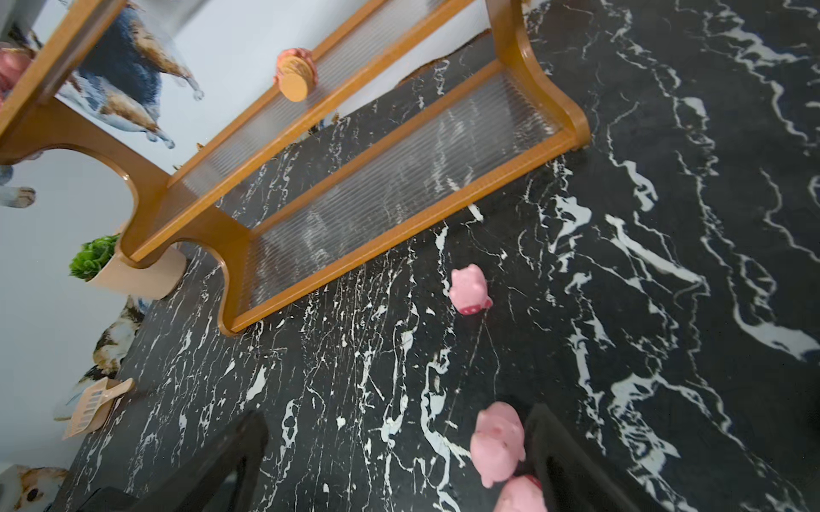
To line the gripper up with the pink pig at pixel (468, 290), it needs to move 2.3 inches right.
The forward distance from the fingertips along the gripper's pointing direction to the pink pig at pixel (468, 290) is 5.8 inches.
